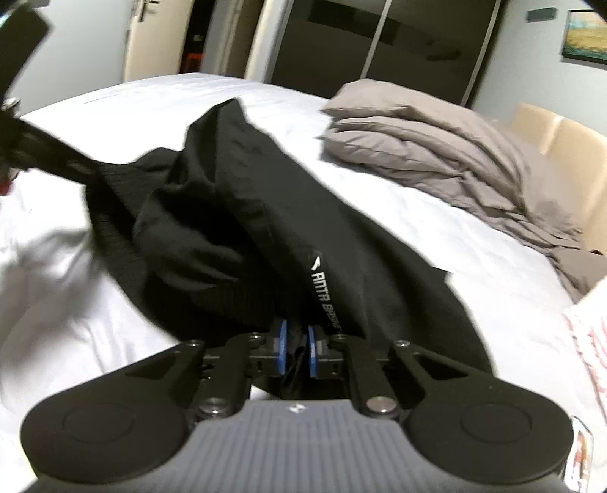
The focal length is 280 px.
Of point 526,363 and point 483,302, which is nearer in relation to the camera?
point 526,363

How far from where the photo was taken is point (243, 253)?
0.144m

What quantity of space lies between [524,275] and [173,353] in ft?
2.005

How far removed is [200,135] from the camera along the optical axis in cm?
16.7

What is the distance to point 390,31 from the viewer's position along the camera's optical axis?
168.4 centimetres

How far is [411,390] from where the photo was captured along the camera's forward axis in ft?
0.216

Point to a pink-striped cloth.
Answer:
(585, 341)

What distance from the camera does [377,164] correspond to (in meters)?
0.547

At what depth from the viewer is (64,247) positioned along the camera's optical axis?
207mm

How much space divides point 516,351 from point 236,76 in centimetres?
432.4

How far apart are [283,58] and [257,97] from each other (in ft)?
4.982

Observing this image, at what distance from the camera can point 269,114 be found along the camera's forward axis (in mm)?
741

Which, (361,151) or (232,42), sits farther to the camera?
(232,42)

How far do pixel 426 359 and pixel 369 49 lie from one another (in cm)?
251.4

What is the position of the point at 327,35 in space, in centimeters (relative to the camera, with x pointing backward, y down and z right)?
(-181.3, -181.0, 25.0)

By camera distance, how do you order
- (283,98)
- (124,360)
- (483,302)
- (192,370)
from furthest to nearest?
(283,98)
(483,302)
(124,360)
(192,370)

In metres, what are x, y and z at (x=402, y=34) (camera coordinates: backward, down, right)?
(-1.675, -1.806, 0.861)

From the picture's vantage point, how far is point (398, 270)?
17.9cm
